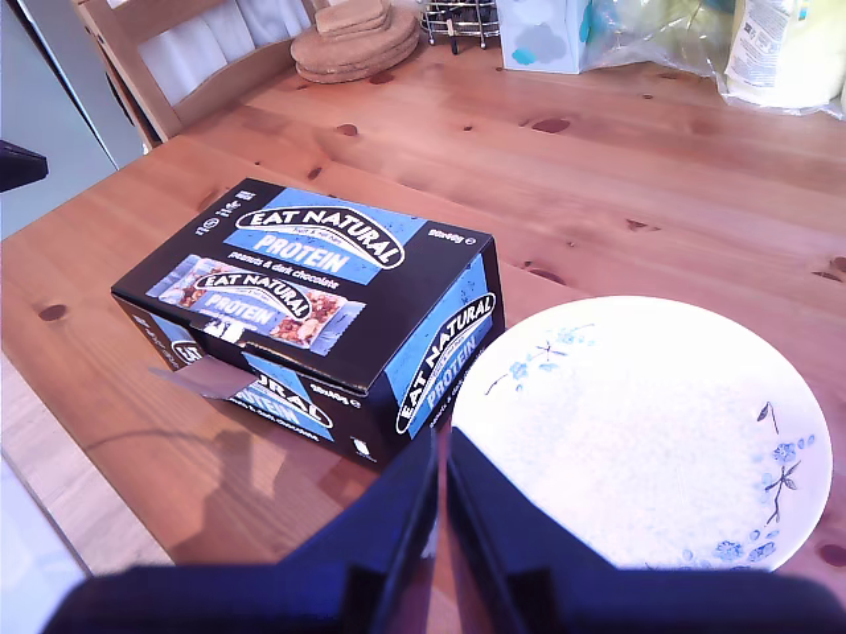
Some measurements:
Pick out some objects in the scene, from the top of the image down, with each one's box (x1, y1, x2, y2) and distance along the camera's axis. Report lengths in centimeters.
wooden chair: [73, 0, 293, 147]; 75.5 cm
clear plastic bag: [582, 0, 846, 119]; 52.0 cm
white plastic bottle: [727, 0, 846, 110]; 51.6 cm
white tissue box: [497, 0, 591, 74]; 68.3 cm
black protein bar box: [112, 180, 505, 469]; 34.3 cm
white floral plate: [453, 297, 833, 569]; 35.0 cm

